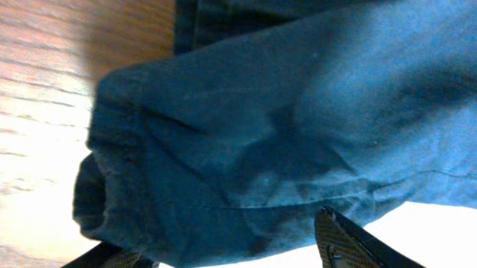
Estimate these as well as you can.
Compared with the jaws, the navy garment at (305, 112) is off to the right.
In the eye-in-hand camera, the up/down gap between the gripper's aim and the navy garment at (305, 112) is 2.7 cm up.
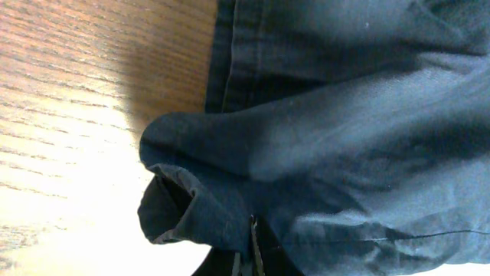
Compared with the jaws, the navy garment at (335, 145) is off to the right.
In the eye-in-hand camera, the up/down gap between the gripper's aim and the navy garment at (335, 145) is 0.8 cm up.
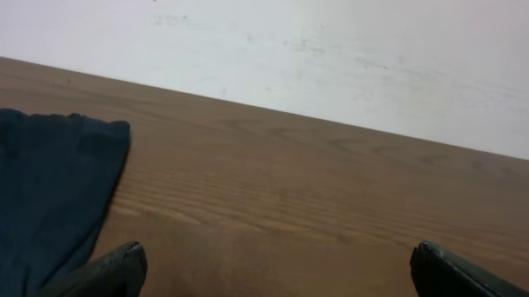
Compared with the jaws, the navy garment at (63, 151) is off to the left.
